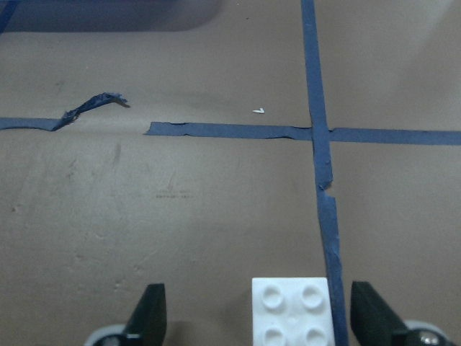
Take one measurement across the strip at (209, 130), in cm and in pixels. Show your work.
Real span ≈ 9.8 cm
Opposite edges: (150, 128), (310, 134)
Span in the image = √((310 − 150)² + (134 − 128)²) = 160 px
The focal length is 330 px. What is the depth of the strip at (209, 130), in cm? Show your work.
Depth = focal length × real span ÷ span in the image = 330 × 9.8 ÷ 160 = 20.2 cm
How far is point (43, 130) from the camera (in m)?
0.21
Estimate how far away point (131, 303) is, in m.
0.15
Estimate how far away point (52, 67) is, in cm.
23.4
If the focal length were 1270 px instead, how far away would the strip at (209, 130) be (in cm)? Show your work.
Depth = focal length × real span ÷ span in the image = 1270 × 9.8 ÷ 160 = 77.8 cm
